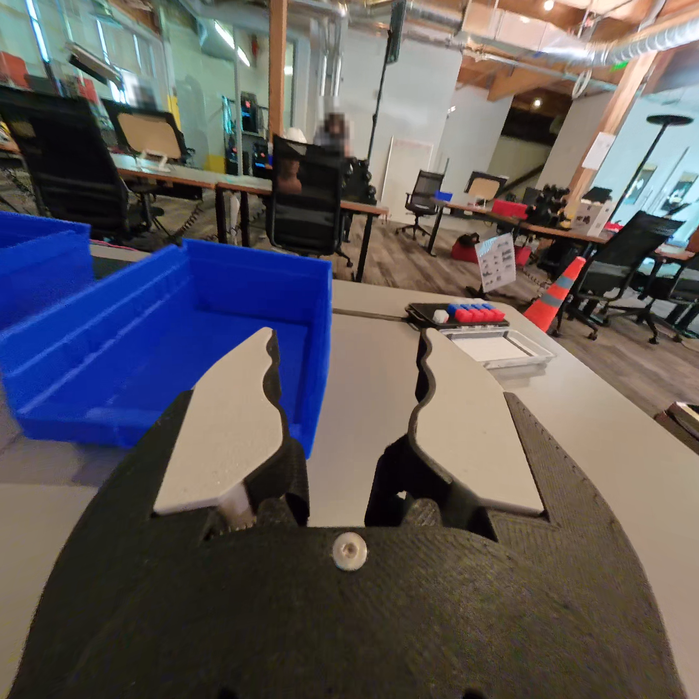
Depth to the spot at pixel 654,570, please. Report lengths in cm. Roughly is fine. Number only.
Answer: 23
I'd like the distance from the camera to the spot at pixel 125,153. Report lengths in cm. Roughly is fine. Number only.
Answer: 342
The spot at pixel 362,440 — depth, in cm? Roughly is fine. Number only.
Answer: 30
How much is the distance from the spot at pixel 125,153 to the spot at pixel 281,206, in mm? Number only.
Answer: 2893
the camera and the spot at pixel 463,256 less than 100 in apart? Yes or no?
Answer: no
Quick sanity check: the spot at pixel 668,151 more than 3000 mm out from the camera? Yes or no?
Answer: yes
